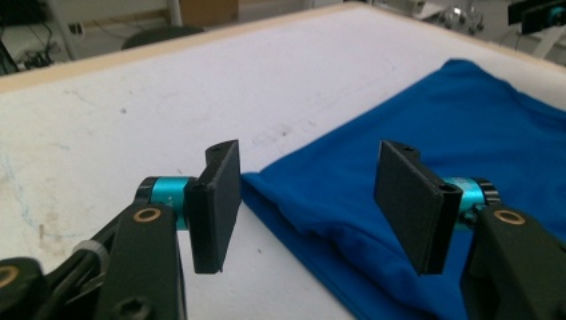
In the actual world, pixel (537, 235) is how far from pixel (47, 90)? No need to be exact. ~37 cm.
Quick one: depth of pixel (106, 208)? No need to be exact. ~19 cm.
I want to know how far pixel (47, 90) is from the camera. No need to be exact. ~28 cm.
Estimate depth: pixel (260, 127). No need to be exact. ~27 cm.
Where along the depth axis is pixel (224, 274), counting from the camera? No need to be exact. ~16 cm.
In this picture, how far from the camera is pixel (210, 58)? No need to be exact. ~36 cm.
